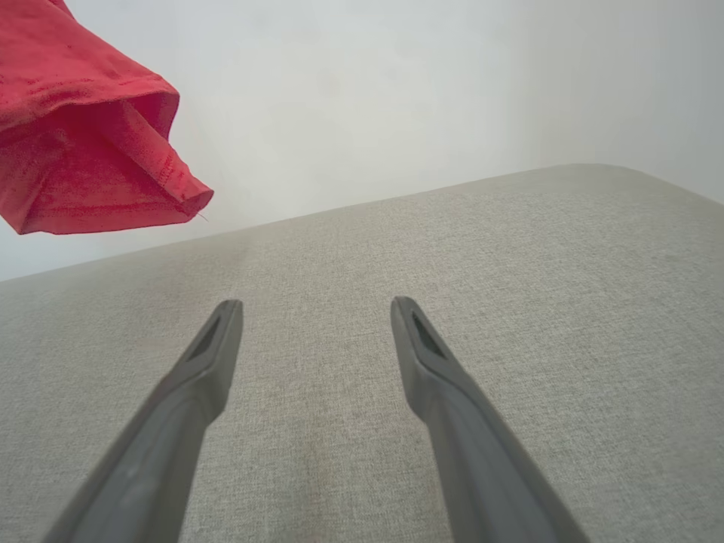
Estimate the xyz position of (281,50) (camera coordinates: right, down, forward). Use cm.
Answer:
(-11.2, -30.9, 52.5)

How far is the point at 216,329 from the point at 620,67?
2.366 ft

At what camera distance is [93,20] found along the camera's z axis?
1.556 feet

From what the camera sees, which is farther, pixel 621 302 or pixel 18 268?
pixel 18 268

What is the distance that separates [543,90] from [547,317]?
490 millimetres

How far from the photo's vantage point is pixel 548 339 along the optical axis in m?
0.218

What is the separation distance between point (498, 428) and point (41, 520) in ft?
0.755

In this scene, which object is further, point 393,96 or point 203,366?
point 393,96

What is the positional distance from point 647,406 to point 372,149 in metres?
0.508

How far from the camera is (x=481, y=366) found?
20.7 cm

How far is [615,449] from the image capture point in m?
0.164

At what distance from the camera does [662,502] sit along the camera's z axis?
0.144 m

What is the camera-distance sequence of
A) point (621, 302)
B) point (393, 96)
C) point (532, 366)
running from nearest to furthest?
1. point (532, 366)
2. point (621, 302)
3. point (393, 96)

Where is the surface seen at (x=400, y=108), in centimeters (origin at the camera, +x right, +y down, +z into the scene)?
(5.7, -24.5, 57.8)

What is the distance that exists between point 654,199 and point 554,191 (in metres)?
0.085

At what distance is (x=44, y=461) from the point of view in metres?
0.185

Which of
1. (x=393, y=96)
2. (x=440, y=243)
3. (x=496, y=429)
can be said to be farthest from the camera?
(x=393, y=96)

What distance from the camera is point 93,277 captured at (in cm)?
37.3

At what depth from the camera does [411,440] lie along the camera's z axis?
0.177 metres

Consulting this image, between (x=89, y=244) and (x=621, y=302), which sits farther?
(x=89, y=244)

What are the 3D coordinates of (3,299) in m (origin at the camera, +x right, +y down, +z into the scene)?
(-0.398, 0.030, 0.365)

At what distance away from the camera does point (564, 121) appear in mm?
612
